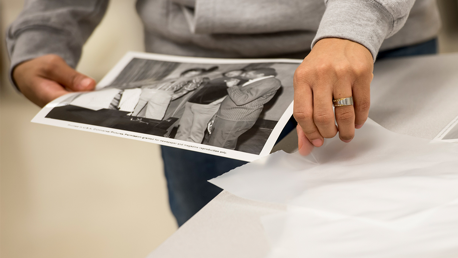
How far is the black and white photograph at column 187, row 104 from where the picture was taken (inches)? A rough figure will do. Format: JSON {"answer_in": 16}
How far is the spot at column 193, row 232 from where the picture was taken (inches)? A rough figure will do. Format: JSON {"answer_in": 11}
How far is the spot at column 174, row 99 from where the picture was taken (inches)? A rough figure will do. Format: JSON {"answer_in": 16}
How far is the spot at column 421, row 233 from where the picture was taken (inches)? A rough figure will do. Format: JSON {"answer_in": 10}
How far is the spot at column 340, row 213 from where the picture was taken (inches)? A rough figure will do. Format: JSON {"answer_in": 11}
how far between the spot at column 340, row 213 and the black and white photograph at column 187, row 104
Report lengths in inches. A rough figure will do. Format: JSON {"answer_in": 8}
